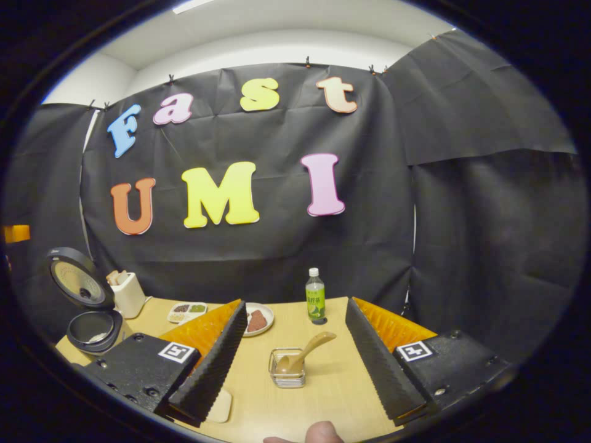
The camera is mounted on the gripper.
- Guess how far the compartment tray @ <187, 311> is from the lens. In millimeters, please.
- That's 618 mm.
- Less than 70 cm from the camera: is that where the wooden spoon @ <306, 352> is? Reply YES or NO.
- YES.
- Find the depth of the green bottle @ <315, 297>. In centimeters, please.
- That's 57 cm.
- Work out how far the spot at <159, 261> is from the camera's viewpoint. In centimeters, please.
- Roughly 76 cm from the viewpoint.
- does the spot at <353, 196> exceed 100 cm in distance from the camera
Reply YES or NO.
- NO.
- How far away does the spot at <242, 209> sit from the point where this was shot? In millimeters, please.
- It's roughly 818 mm from the lens.
